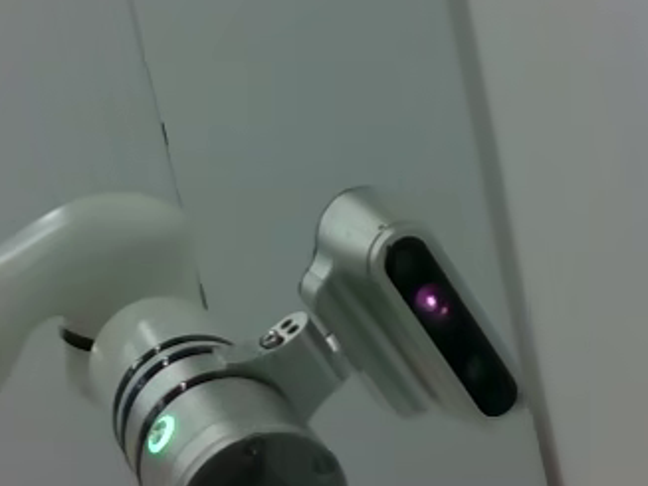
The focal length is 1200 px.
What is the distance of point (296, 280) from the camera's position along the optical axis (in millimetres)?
1376

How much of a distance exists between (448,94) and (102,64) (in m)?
0.391

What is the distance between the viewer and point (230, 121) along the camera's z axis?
1359mm

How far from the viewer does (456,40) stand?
52.90 inches

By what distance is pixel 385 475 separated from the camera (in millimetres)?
1388

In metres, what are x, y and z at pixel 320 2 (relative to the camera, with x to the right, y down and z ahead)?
(-0.005, -0.265, 1.342)

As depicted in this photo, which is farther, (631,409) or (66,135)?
(66,135)

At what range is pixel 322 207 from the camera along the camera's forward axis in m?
1.369

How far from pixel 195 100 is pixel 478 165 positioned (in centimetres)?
32.8

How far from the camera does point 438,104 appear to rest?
1.350 meters

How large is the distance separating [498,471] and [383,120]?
425 mm

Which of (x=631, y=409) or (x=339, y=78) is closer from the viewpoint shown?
(x=631, y=409)

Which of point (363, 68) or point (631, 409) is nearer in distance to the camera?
point (631, 409)

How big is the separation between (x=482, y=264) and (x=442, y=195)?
91 millimetres

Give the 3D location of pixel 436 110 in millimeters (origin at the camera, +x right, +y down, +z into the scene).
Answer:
(126, -148, 1351)

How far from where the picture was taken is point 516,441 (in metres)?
1.382

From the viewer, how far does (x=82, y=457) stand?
1.410 meters

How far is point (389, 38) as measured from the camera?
134.4 centimetres

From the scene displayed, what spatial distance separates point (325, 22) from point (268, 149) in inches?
6.06

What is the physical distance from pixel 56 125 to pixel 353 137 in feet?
1.110

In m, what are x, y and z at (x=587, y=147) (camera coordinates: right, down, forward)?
(0.222, -0.080, 1.026)
